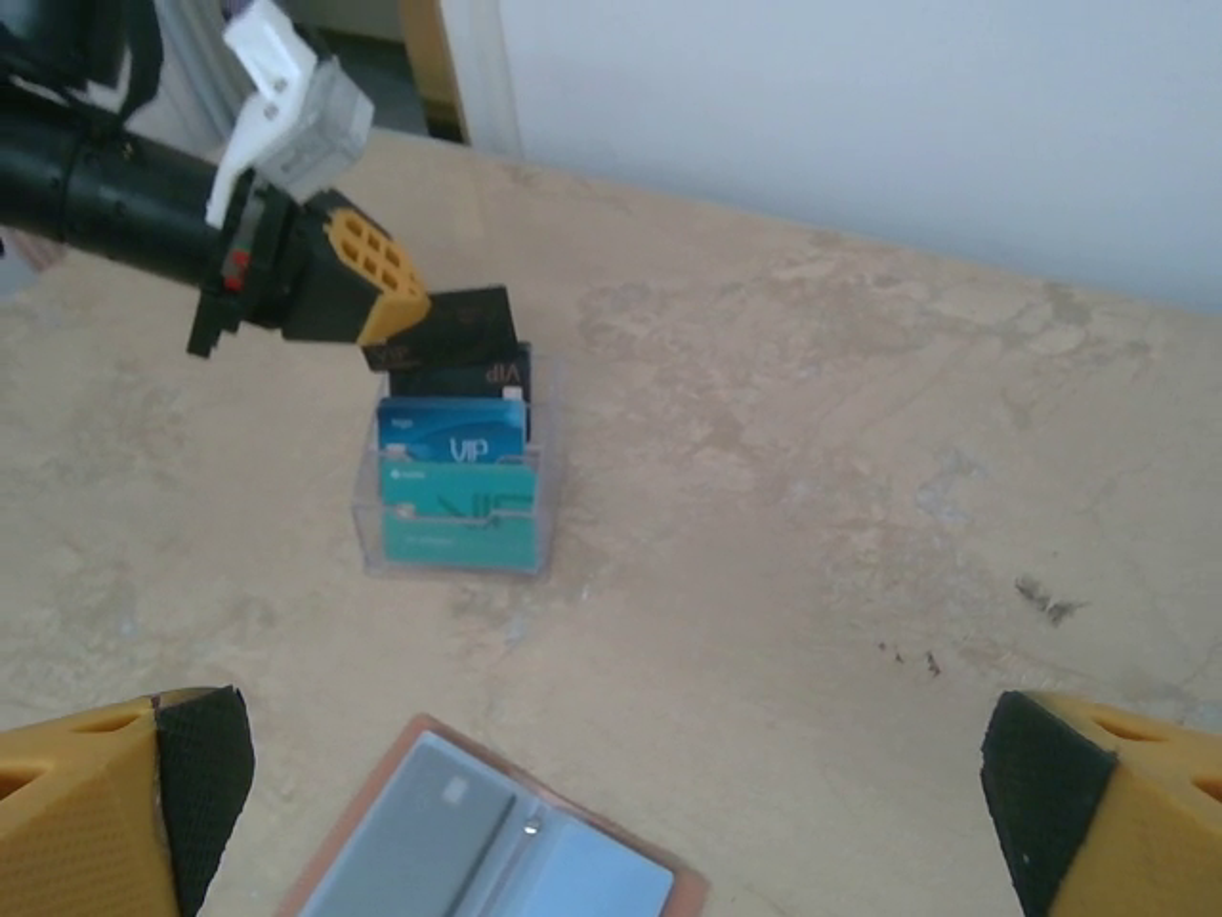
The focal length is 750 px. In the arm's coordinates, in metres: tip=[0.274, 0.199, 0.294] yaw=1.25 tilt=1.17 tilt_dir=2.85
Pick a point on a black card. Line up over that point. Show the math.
Black card: at (459, 325)
Spot straight below the gripper: below the image
Error right in the image ≈ -0.096 m
Error up in the image ≈ 0.278 m
Image right, in the arm's axes = (cos(yaw), sin(yaw)) = (cos(1.25), sin(1.25)) = (0.315, 0.949)
Image up, in the arm's axes = (-sin(yaw), cos(yaw)) = (-0.949, 0.315)
Move = error right × image right + error up × image up = -0.096 × (0.315, 0.949) + 0.278 × (-0.949, 0.315) = (-0.294, -0.004) m
New position = tip + move = (0.274, 0.199) + (-0.294, -0.004) = (-0.020, 0.195) m
Length of the move = √((-0.294)² + (-0.004)²) = 0.294 m
Already lined up (within 0.02 m)? 0.294 ≥ 0.02, so no
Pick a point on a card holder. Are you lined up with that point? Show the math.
Card holder: at (487, 851)
Spot straight below the gripper: below the image
Error right in the image ≈ -0.074 m
Error up in the image ≈ 0.044 m
Image right, in the arm's axes = (cos(yaw), sin(yaw)) = (cos(1.25), sin(1.25)) = (0.315, 0.949)
Image up, in the arm's axes = (-sin(yaw), cos(yaw)) = (-0.949, 0.315)
Move = error right × image right + error up × image up = -0.074 × (0.315, 0.949) + 0.044 × (-0.949, 0.315) = (-0.065, -0.056) m
New position = tip + move = (0.274, 0.199) + (-0.065, -0.056) = (0.209, 0.143) m
Length of the move = √((-0.065)² + (-0.056)²) = 0.086 m
Lined up (within 0.02 m)? 0.086 ≥ 0.02, so no
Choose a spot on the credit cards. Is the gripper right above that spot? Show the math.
Credit cards: at (455, 449)
Spot straight below the gripper: below the image
Error right in the image ≈ -0.106 m
Error up in the image ≈ 0.242 m
Image right, in the arm's axes = (cos(yaw), sin(yaw)) = (cos(1.25), sin(1.25)) = (0.315, 0.949)
Image up, in the arm's axes = (-sin(yaw), cos(yaw)) = (-0.949, 0.315)
Move = error right × image right + error up × image up = -0.106 × (0.315, 0.949) + 0.242 × (-0.949, 0.315) = (-0.263, -0.024) m
New position = tip + move = (0.274, 0.199) + (-0.263, -0.024) = (0.011, 0.175) m
Length of the move = √((-0.263)² + (-0.024)²) = 0.264 m
Lined up (within 0.02 m)? 0.264 ≥ 0.02, so no
